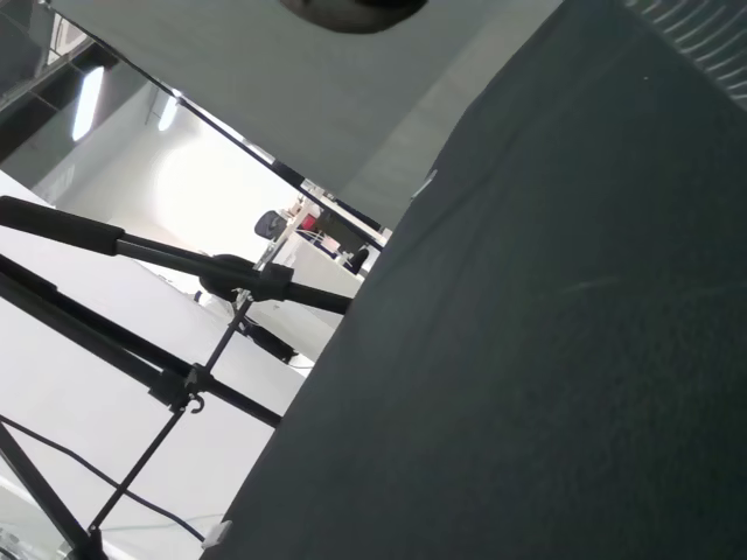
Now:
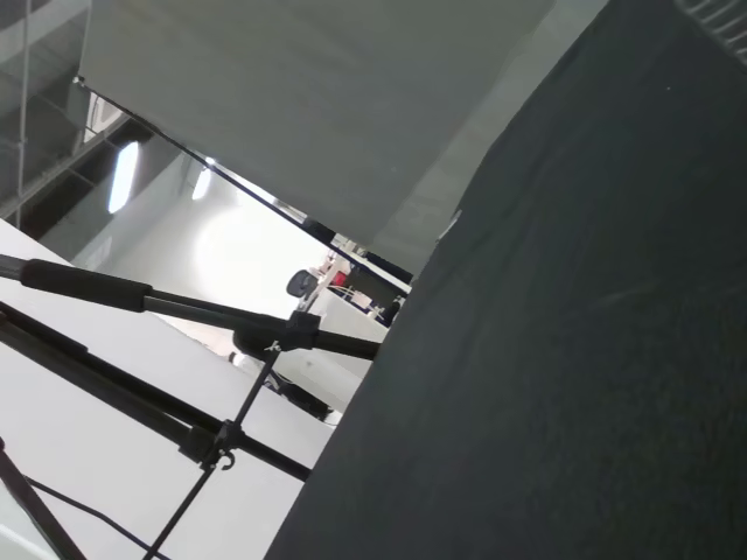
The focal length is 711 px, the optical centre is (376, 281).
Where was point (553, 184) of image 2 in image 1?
[530, 161]
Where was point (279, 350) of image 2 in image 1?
[251, 300]
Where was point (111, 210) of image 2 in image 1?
[74, 137]
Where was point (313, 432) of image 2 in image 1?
[279, 376]
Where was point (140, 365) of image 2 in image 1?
[104, 301]
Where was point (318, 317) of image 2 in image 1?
[291, 270]
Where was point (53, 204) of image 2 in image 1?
[13, 128]
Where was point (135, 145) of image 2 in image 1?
[101, 70]
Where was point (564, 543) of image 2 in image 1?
[523, 514]
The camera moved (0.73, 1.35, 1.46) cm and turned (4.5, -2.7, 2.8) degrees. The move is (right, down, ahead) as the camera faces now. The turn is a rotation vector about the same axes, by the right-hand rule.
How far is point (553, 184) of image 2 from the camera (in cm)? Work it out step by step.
Match in image 1: (530, 161)
Lens distortion: small
Without the rotation = (530, 161) rotated by (-4.5, 2.7, -2.8) degrees = (559, 209)
Disparity in y = 209 - 184 = 25 px
Pixels from centre = 209 - 281 = -72 px
Depth = (focal length × move down - pixels from centre × move ahead) / disparity = (711 × 1.35 - (-72) × 1.46) / 25 = (959.85 - (-105.12)) / 25 = 1064.97 / 25 = 42.6 cm
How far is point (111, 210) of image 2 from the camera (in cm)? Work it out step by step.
Match in image 1: (74, 137)
Lens distortion: small
Without the rotation = (74, 137) rotated by (-4.5, 2.7, -2.8) degrees = (111, 210)
Disparity in x = 111 - 111 = 0 px, too small to triangulate
Estimated depth ≈ 761.3 cm
